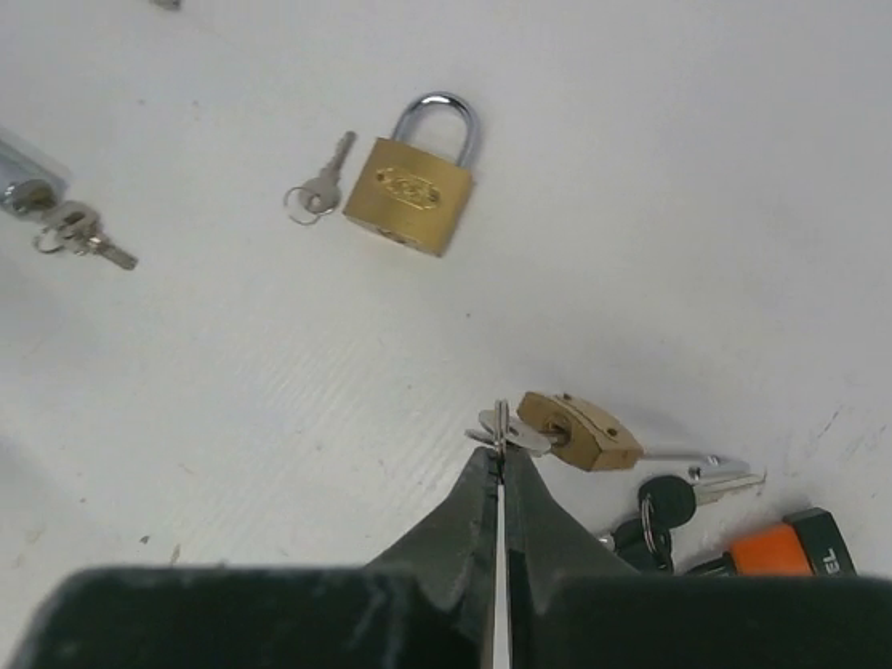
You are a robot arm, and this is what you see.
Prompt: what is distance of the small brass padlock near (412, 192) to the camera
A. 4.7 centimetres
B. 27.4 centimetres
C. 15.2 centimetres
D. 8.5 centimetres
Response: B. 27.4 centimetres

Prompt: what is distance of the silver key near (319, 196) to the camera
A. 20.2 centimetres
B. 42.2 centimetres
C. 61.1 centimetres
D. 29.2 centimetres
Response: D. 29.2 centimetres

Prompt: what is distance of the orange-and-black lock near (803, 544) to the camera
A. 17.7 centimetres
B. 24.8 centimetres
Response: B. 24.8 centimetres

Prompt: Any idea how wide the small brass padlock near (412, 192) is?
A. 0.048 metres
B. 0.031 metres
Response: A. 0.048 metres

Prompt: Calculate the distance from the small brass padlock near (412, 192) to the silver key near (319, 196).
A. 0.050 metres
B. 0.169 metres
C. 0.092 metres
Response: A. 0.050 metres

